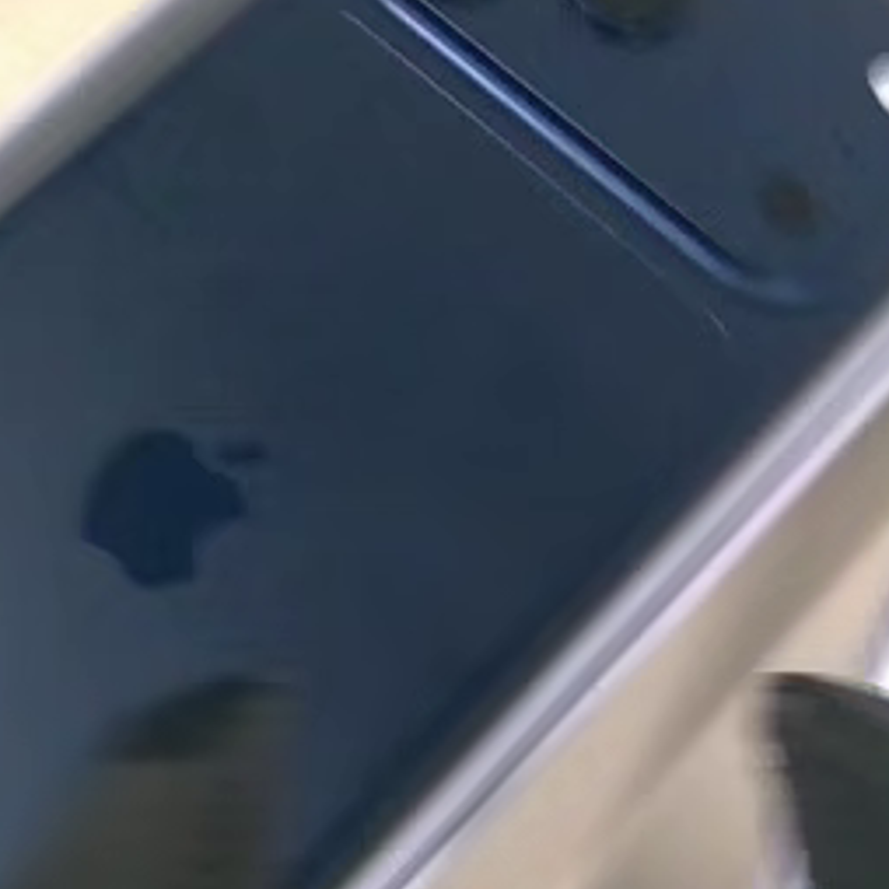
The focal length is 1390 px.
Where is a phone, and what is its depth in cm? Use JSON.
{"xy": [670, 197], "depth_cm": 14.9}
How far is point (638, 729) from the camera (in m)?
0.15
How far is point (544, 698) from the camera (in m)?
0.14
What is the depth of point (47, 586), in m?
0.14
